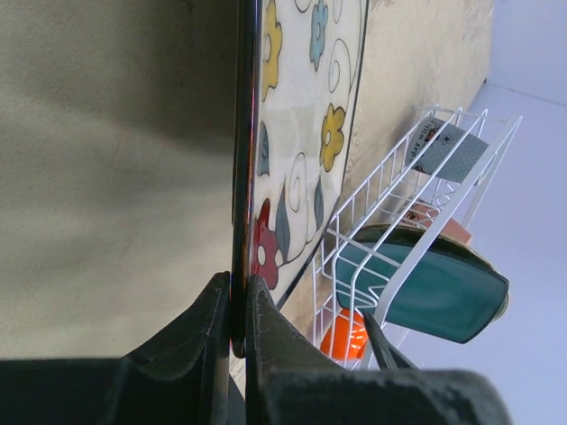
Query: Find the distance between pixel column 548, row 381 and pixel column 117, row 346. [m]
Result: 0.771 m
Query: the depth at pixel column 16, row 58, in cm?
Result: 13.6 cm
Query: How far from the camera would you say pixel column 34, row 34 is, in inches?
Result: 5.4 in
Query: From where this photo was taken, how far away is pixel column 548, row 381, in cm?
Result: 71.6 cm
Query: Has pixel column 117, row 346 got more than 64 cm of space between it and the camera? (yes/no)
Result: no
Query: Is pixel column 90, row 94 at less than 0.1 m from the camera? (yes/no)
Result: no
